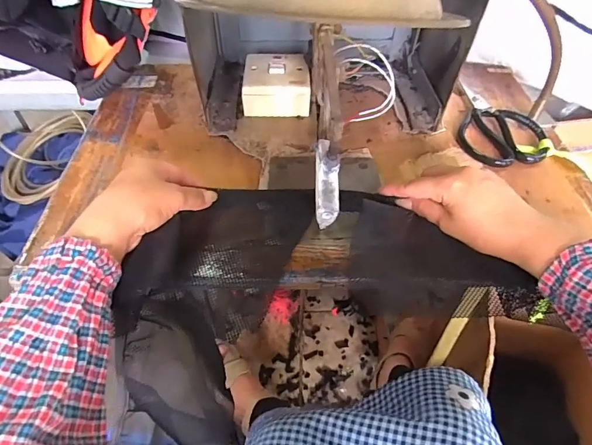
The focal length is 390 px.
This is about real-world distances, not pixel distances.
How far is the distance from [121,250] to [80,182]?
18.4 centimetres

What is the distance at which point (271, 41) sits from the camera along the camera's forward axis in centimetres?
60.1

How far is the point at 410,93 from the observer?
1.823ft

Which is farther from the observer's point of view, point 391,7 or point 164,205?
point 164,205

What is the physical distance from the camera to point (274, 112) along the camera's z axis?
1.685ft

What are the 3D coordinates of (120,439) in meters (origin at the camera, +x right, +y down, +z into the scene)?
(-0.262, 0.324, 0.579)

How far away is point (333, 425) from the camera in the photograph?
424 mm

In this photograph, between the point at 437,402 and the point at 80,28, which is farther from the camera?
the point at 80,28

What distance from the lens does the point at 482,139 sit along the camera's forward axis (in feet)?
1.62

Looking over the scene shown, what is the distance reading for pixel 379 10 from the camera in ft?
0.80

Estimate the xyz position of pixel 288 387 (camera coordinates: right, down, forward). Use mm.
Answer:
(-21, 440, 1037)

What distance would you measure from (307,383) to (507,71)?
844 millimetres

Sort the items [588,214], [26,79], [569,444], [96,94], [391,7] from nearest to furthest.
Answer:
[391,7] → [588,214] → [96,94] → [26,79] → [569,444]

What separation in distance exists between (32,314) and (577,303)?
0.38 metres

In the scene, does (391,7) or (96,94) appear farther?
(96,94)

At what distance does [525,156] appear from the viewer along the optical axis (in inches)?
18.27

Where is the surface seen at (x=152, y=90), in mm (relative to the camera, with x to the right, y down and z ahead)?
(-208, -191, 563)

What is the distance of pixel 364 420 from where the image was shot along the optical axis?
41.9cm

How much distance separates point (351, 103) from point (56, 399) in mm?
474

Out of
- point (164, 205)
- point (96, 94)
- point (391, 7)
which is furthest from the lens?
point (96, 94)

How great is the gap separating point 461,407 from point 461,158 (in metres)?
0.28

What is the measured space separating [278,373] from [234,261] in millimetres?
768

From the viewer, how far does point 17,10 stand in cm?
53.1
